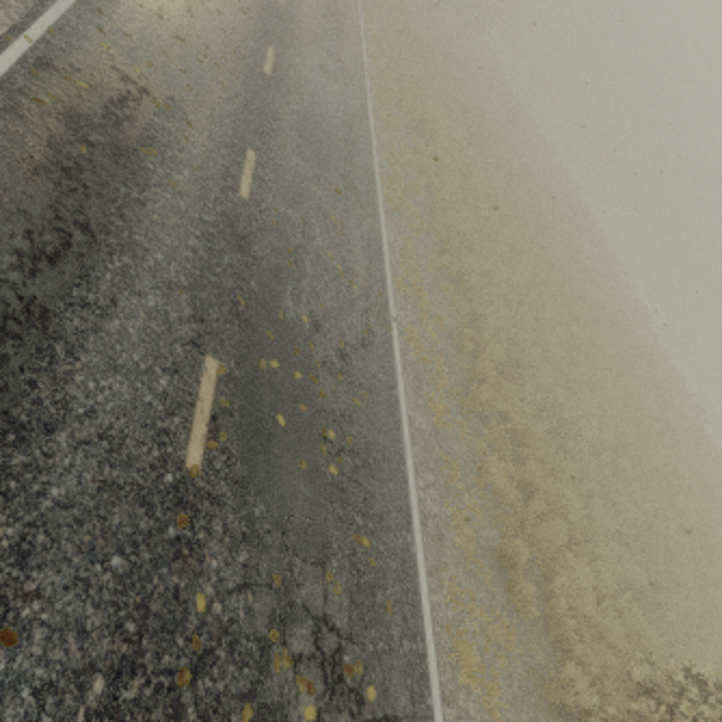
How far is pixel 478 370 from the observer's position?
14.2 m

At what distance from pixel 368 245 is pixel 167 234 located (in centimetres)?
547

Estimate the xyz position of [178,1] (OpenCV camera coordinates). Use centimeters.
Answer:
(-361, -712, 1267)

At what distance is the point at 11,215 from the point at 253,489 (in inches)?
148

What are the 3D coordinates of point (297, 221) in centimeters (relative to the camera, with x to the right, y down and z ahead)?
(-107, -241, 1146)

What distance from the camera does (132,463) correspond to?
21.6 ft

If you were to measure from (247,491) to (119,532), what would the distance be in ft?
5.23

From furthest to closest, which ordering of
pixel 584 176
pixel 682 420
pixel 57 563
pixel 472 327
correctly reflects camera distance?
1. pixel 584 176
2. pixel 682 420
3. pixel 472 327
4. pixel 57 563

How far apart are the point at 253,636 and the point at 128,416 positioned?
227cm

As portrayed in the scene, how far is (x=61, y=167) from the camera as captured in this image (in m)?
7.84

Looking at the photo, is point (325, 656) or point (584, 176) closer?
point (325, 656)

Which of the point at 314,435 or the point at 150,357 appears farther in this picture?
the point at 314,435

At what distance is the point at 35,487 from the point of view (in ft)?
18.9

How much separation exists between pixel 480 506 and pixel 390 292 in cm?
407

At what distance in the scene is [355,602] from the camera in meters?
7.99

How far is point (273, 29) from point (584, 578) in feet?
44.2

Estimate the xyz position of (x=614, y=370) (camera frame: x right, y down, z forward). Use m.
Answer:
(8.29, 0.15, 22.81)

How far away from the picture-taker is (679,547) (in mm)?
16874

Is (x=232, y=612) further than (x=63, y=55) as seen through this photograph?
No

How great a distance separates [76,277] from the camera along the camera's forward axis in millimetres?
7161

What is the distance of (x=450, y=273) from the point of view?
16.5 metres

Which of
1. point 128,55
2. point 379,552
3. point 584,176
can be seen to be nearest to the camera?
point 379,552
